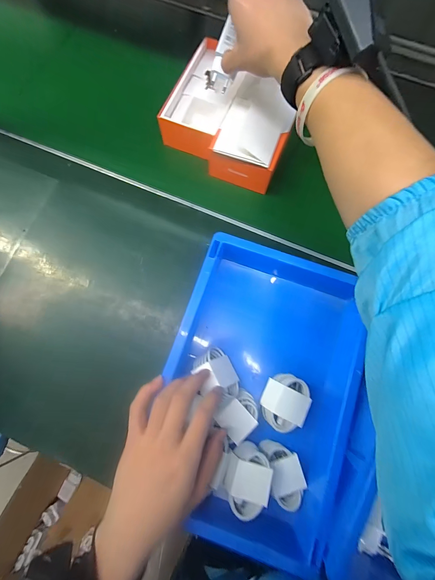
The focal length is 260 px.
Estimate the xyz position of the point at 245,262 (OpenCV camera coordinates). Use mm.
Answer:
(40, -39, 365)

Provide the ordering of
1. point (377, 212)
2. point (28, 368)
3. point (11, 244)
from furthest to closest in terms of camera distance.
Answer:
point (11, 244)
point (28, 368)
point (377, 212)

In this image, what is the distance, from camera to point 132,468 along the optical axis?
244 millimetres

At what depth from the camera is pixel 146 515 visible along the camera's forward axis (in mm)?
222

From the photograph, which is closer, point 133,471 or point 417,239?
point 417,239

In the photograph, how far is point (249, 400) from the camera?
1.042ft

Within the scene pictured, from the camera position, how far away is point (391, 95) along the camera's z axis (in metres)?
0.205

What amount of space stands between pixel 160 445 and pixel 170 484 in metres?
0.031

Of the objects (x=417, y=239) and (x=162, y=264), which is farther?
(x=162, y=264)

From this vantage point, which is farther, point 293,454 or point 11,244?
point 11,244

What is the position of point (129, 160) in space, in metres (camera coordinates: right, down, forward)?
(-0.546, -0.803, 1.600)

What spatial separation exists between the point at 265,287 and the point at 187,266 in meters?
0.119

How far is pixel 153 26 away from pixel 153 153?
543 millimetres

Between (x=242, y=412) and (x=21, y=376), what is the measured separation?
0.968 ft

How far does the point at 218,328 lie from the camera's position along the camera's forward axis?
1.225ft

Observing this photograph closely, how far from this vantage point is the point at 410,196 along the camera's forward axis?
0.534ft

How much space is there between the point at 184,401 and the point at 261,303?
0.580 feet

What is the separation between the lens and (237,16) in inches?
10.87

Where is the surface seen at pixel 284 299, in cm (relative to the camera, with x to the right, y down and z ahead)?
(9.5, 1.4, 36.8)

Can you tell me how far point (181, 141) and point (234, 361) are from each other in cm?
35.5

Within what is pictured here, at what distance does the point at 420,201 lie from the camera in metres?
0.159

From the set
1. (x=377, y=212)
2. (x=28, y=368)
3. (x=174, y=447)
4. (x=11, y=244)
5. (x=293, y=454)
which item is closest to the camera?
(x=377, y=212)

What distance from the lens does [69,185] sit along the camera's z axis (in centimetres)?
41.1
